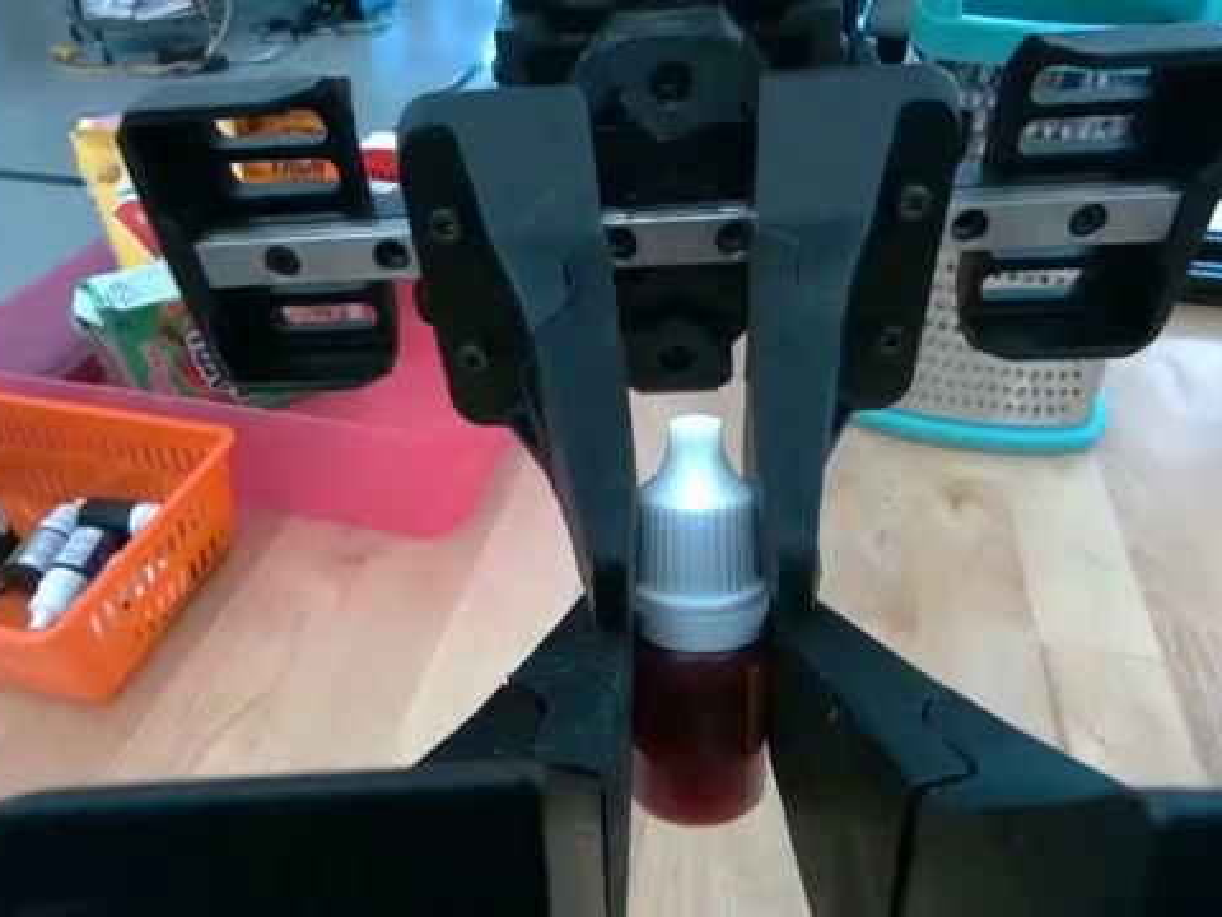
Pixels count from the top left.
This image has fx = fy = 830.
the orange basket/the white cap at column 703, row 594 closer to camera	The white cap.
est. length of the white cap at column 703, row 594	3 cm.
